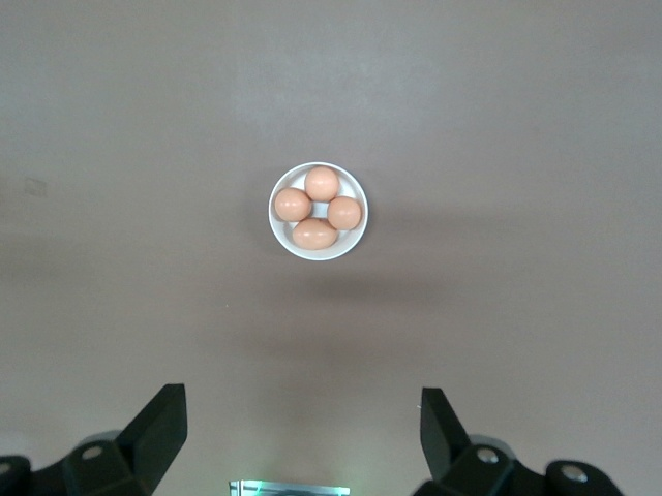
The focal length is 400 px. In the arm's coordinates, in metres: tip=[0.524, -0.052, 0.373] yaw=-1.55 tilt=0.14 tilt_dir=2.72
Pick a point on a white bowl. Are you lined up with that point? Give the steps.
White bowl: pixel (295, 178)
Going straight down, the gripper lands at: (338, 231)
Offset right in the picture ≈ -0.055 m
Offset up in the picture ≈ 0.063 m
Picture right, in the arm's axes = (cos(yaw), sin(yaw)) = (cos(-1.55), sin(-1.55)) = (0.021, -1.000)
Picture up, in the arm's axes = (-sin(yaw), cos(yaw)) = (1.000, 0.021)
Move = offset right × picture right + offset up × picture up = -0.055 × (0.021, -1.000) + 0.063 × (1.000, 0.021) = (0.062, 0.056) m
Goal = tip + move = (0.524, -0.052) + (0.062, 0.056) = (0.586, 0.004) m
Distance to move = √(0.062² + 0.056²) = 0.084 m
Lined up (within 0.02 m)? 0.084 ≥ 0.02, so no
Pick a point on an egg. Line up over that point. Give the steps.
Egg: pixel (323, 183)
Going straight down, the gripper lands at: (338, 231)
Offset right in the picture ≈ -0.018 m
Offset up in the picture ≈ 0.059 m
Picture right, in the arm's axes = (cos(yaw), sin(yaw)) = (cos(-1.55), sin(-1.55)) = (0.021, -1.000)
Picture up, in the arm's axes = (-sin(yaw), cos(yaw)) = (1.000, 0.021)
Move = offset right × picture right + offset up × picture up = -0.018 × (0.021, -1.000) + 0.059 × (1.000, 0.021) = (0.059, 0.019) m
Goal = tip + move = (0.524, -0.052) + (0.059, 0.019) = (0.583, -0.033) m
Distance to move = √(0.059² + 0.019²) = 0.062 m
Lined up already (within 0.02 m)? 0.062 ≥ 0.02, so no
